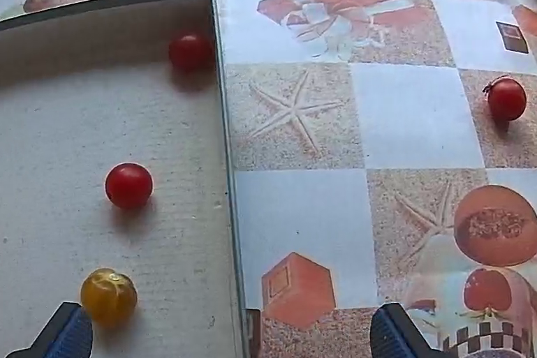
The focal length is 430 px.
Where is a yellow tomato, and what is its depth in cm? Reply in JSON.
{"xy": [107, 296], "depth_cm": 15.6}
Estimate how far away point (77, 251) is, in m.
0.18
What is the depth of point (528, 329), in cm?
15.9
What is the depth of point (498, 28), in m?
0.23
